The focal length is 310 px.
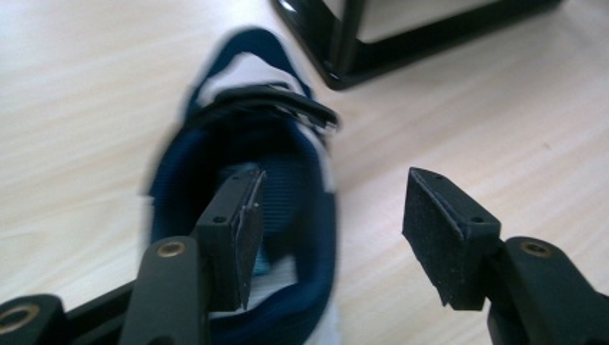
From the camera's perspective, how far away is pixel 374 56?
24.8cm

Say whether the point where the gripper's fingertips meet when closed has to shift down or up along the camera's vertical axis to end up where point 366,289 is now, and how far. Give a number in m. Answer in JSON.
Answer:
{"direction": "down", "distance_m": 0.062}

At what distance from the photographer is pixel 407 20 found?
284mm

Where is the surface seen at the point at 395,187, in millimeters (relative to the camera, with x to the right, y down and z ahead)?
(62, 10, 215)

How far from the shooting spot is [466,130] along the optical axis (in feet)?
0.79

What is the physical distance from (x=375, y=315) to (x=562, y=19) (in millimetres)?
337

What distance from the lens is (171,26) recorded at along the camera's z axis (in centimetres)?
26.3

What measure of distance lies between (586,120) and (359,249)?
22.1 cm

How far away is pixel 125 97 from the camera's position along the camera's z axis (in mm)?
230

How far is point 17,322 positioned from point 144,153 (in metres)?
0.17

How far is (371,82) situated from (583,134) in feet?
0.56

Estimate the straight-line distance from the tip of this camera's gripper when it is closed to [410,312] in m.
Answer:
0.11

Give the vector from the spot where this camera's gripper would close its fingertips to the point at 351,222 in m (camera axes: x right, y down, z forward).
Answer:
(0.020, 0.024, 0.088)

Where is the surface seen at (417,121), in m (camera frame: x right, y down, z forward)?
(0.086, -0.040, 0.240)

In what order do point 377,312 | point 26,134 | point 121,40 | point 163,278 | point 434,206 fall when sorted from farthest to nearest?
point 121,40 → point 26,134 → point 377,312 → point 434,206 → point 163,278

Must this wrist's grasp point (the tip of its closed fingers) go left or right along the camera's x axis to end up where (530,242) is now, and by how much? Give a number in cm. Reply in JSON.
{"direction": "right", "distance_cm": 4.1}

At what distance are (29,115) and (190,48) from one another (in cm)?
12.3

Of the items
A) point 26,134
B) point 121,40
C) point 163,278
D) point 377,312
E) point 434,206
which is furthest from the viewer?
point 121,40

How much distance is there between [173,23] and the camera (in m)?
0.26

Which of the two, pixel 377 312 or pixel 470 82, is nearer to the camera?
pixel 377 312

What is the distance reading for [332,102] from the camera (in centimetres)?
24.1

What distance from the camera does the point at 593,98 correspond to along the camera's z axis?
0.26 metres

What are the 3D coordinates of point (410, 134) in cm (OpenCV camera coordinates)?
(7.9, -2.9, 23.4)

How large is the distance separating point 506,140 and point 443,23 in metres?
0.12

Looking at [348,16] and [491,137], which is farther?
[491,137]

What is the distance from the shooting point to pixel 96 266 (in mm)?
180
